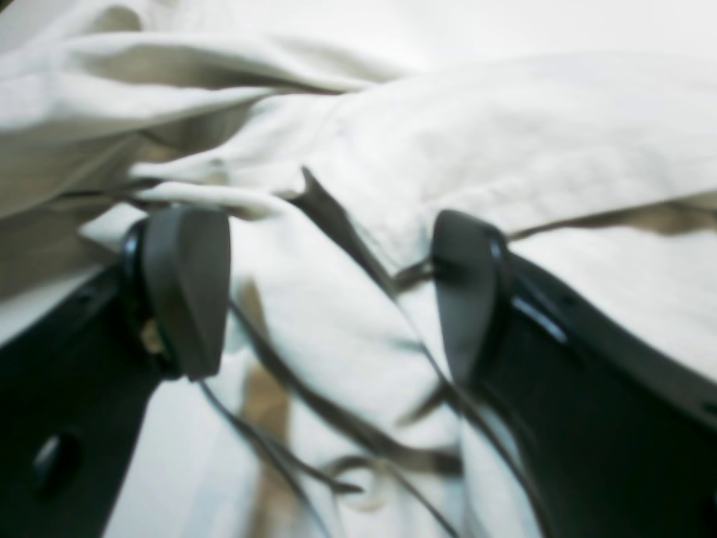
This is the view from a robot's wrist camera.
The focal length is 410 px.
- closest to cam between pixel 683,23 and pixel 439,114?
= pixel 439,114
